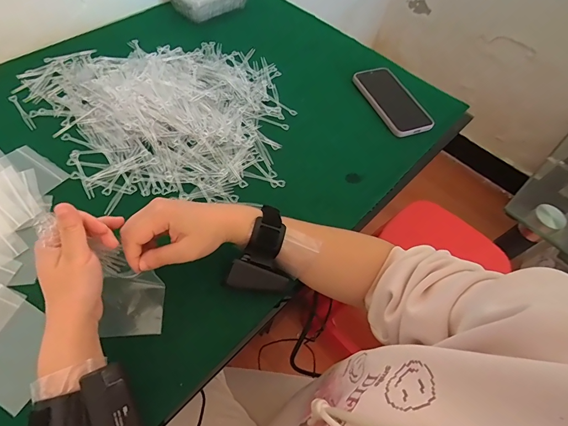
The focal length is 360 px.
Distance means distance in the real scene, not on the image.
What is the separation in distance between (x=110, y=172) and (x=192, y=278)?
0.640ft

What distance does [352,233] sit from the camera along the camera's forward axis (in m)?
0.431

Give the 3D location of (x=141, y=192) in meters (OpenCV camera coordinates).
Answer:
(-0.192, -0.027, 0.469)

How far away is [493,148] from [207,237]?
1.486m

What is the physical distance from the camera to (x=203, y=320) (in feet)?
1.371

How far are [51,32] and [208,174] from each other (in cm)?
38.2

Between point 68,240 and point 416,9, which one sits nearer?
point 68,240

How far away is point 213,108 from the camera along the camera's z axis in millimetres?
547

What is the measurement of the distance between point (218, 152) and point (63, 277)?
0.898 feet

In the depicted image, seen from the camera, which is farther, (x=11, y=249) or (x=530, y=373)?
(x=11, y=249)

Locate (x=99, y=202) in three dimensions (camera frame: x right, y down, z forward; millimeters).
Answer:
(-241, -14, 451)

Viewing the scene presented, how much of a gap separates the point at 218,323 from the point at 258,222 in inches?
5.32

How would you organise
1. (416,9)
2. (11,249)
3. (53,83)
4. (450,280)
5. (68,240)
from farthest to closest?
(416,9) > (53,83) > (11,249) > (450,280) > (68,240)

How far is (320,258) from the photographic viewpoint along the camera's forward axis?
1.318 feet

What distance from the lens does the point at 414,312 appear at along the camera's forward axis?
0.333 meters

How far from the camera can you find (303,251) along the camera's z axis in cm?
39.9

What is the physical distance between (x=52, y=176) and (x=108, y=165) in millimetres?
71

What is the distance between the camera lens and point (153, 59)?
0.583 meters

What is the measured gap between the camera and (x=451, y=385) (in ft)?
0.815

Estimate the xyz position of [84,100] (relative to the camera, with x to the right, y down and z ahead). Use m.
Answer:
(-0.305, -0.171, 0.527)

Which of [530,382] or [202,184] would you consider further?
[202,184]

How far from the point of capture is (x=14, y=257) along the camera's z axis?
0.394m

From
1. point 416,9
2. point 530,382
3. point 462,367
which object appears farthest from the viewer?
point 416,9
